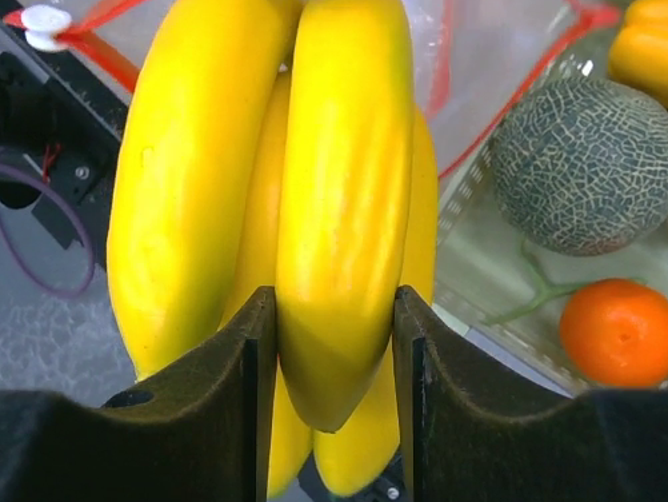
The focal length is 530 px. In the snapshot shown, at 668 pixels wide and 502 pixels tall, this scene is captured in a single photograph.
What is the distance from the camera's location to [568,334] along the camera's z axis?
0.366 m

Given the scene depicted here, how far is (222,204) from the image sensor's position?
0.134 metres

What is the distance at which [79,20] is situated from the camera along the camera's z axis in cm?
18.3

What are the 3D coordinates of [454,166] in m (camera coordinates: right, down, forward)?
(0.100, -0.070, 0.433)

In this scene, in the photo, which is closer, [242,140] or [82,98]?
[242,140]

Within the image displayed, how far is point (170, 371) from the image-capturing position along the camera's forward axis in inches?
3.38

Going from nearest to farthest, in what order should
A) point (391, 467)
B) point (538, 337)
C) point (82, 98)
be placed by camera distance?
point (538, 337)
point (391, 467)
point (82, 98)

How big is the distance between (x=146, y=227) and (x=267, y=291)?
34mm

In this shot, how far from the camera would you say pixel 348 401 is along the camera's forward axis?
139mm

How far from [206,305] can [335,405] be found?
0.140 ft

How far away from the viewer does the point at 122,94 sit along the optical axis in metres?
0.552

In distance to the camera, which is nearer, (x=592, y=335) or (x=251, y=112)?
(x=251, y=112)

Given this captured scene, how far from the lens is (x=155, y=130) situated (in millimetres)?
133

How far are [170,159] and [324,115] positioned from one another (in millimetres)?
40

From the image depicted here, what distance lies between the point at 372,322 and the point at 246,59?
78 mm

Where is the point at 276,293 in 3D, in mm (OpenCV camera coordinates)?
(-15, 11, 135)

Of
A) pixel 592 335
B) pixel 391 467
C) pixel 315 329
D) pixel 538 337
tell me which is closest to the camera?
pixel 315 329

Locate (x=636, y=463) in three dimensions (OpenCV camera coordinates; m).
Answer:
(0.019, 0.013, 0.033)

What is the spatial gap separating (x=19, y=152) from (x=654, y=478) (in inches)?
26.14

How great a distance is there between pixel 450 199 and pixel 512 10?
7.29 inches

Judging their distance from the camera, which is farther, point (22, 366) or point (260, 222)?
point (22, 366)

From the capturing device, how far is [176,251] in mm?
130

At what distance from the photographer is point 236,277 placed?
0.146 meters
